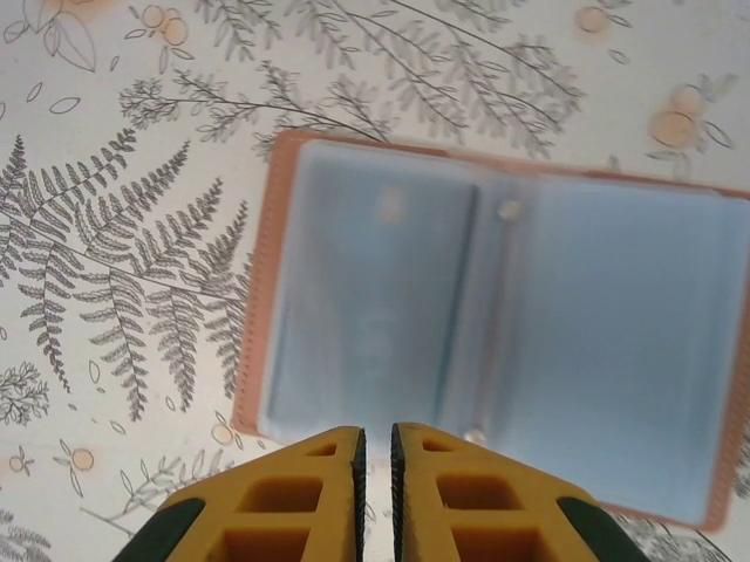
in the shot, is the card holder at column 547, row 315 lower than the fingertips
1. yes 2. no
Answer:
2
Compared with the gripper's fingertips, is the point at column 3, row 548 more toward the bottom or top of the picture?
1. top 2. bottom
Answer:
2
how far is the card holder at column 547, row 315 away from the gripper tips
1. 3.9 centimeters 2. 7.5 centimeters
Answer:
2
